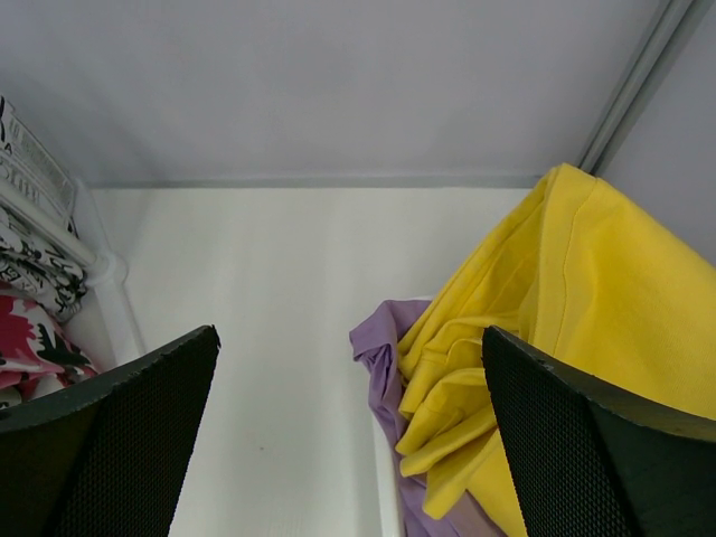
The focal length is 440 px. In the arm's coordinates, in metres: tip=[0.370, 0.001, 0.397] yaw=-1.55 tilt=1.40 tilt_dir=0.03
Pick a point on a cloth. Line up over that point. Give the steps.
Cloth: at (374, 340)
Spot straight below the gripper: (375, 467)
Offset right in the image ≈ 0.006 m
Offset up in the image ≈ 0.061 m
Image right, in the arm's axes = (cos(yaw), sin(yaw)) = (cos(-1.55), sin(-1.55)) = (0.021, -1.000)
Image up, in the arm's axes = (-sin(yaw), cos(yaw)) = (1.000, 0.021)
Move = offset right × image right + offset up × image up = 0.006 × (0.021, -1.000) + 0.061 × (1.000, 0.021) = (0.061, -0.005) m
Goal = tip + move = (0.370, 0.001) + (0.061, -0.005) = (0.431, -0.004) m
Distance to move = √(0.061² + (-0.005)²) = 0.061 m
Lined up before moving (within 0.02 m)? 0.061 ≥ 0.02, so no
